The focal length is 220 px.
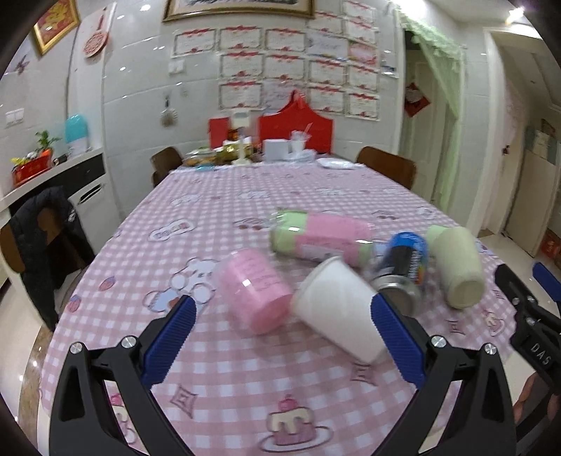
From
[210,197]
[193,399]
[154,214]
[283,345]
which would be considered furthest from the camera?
[210,197]

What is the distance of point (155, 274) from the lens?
0.874 feet

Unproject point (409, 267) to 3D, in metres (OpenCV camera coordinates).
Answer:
(0.131, 0.034, 0.192)

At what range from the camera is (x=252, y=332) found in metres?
0.20

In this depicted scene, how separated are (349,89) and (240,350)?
1538mm

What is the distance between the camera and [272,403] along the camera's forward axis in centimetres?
13.7

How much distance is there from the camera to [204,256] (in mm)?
309

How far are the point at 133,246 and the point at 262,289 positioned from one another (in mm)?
285

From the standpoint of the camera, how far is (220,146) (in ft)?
3.52

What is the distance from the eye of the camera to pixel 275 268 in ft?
0.96

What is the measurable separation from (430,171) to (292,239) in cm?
234.3

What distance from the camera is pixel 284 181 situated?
633 millimetres

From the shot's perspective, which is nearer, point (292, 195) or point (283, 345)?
point (283, 345)

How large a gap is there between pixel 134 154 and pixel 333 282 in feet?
4.86

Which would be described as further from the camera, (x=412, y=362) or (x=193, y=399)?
(x=193, y=399)

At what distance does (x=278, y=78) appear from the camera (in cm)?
107.0

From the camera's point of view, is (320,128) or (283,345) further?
(320,128)

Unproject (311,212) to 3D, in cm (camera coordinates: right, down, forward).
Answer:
(4.0, -3.0, 29.0)

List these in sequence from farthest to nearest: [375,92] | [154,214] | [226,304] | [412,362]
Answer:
[375,92], [154,214], [226,304], [412,362]

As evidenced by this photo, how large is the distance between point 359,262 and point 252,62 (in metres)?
1.32

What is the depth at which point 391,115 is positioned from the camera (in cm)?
129.3

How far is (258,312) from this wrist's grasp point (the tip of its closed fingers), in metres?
0.06

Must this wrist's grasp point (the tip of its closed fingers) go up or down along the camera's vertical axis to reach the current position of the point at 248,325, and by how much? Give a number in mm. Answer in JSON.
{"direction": "down", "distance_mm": 46}

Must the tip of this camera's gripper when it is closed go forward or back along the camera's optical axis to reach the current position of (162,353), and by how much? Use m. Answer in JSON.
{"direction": "back", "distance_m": 0.063}

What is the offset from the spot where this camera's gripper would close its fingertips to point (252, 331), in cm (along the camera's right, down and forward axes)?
(-2.7, 5.4, 5.2)

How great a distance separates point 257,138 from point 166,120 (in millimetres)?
599

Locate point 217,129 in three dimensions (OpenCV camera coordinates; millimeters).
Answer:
(-349, -563, 1035)
